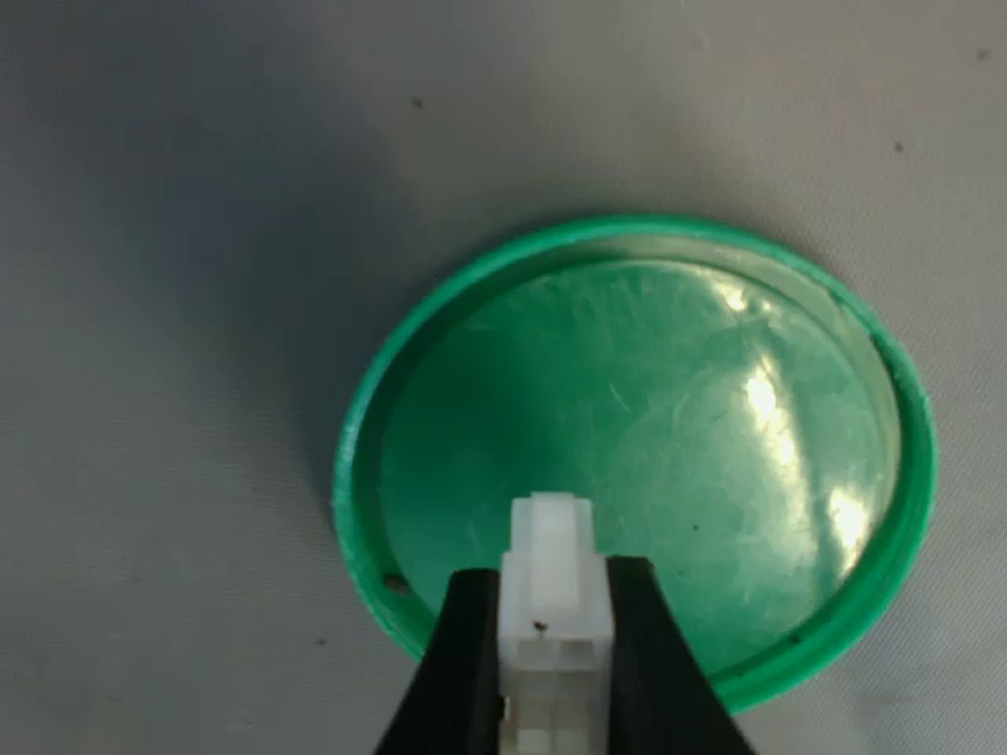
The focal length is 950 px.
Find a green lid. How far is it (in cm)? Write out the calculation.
Location: (661, 427)
Edges: (353, 404), (931, 504)
Size in the image = sqrt((931 - 353)^2 + (504 - 404)^2) = 587 px
Physical size ≈ 8.7 cm
Distance = focal length * physical size / size in the image = 950 * 8.7 / 587 = 14.1 cm
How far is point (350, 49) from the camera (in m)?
0.122
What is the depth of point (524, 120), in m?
0.126
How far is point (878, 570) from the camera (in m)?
0.151
